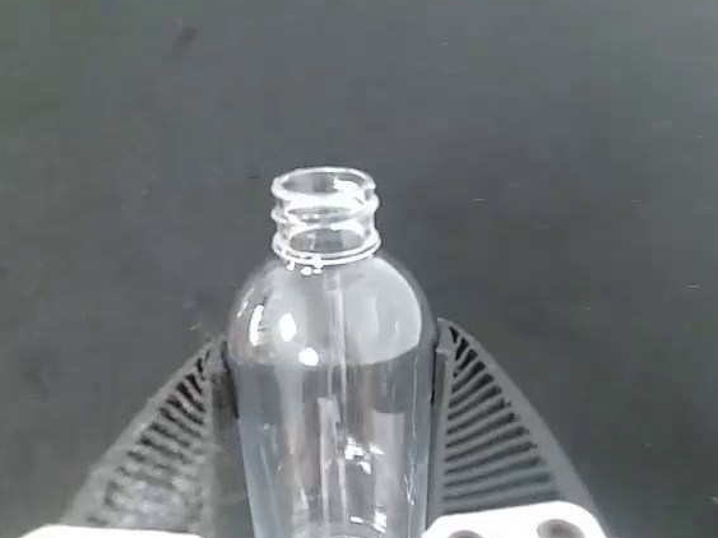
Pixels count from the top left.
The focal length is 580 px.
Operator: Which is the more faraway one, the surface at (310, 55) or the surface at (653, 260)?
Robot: surface at (310, 55)
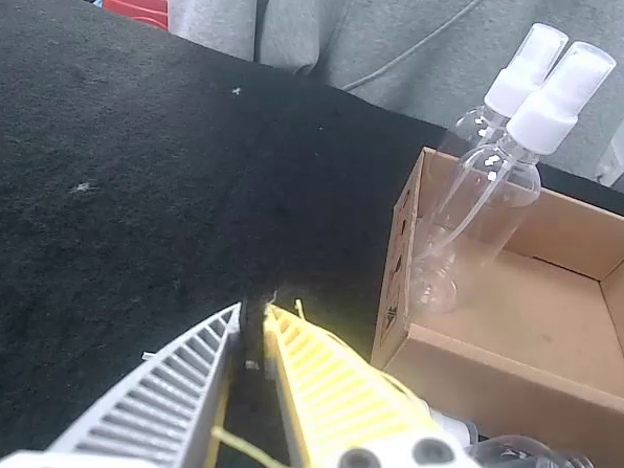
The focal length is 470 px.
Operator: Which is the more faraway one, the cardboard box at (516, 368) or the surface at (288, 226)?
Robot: surface at (288, 226)
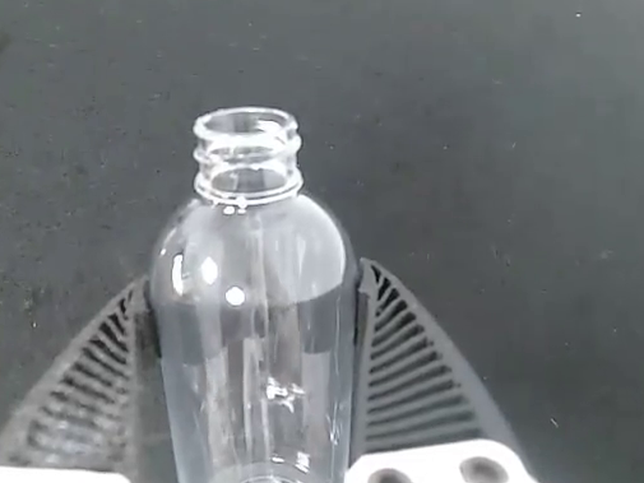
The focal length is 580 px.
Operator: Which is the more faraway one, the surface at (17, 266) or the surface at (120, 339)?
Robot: surface at (17, 266)
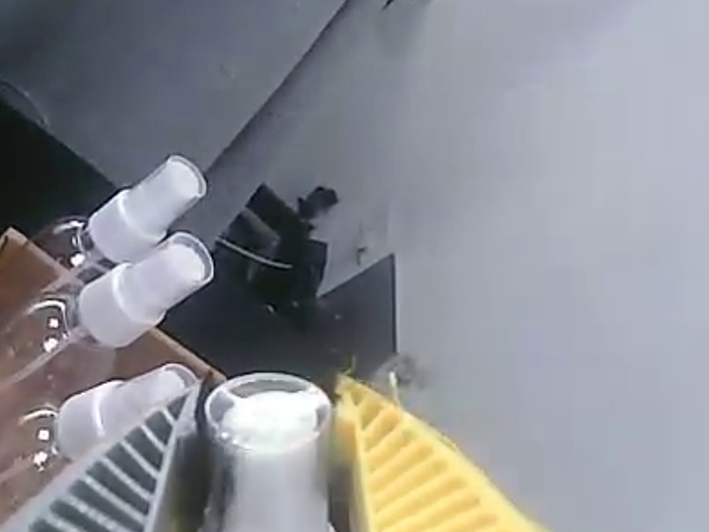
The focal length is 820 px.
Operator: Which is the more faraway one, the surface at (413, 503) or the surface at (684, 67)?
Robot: surface at (684, 67)
